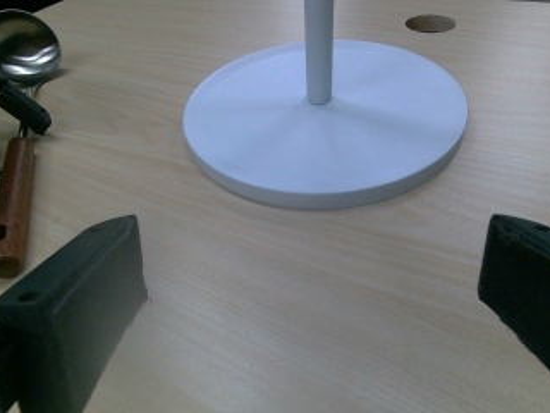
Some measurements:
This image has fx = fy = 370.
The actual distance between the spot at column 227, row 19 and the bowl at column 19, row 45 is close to 22cm.
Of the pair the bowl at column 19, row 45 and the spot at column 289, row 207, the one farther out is the bowl at column 19, row 45.
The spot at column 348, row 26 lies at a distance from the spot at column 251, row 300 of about 34cm.
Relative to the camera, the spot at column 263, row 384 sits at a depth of 15cm.
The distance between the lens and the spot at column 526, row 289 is 8cm.
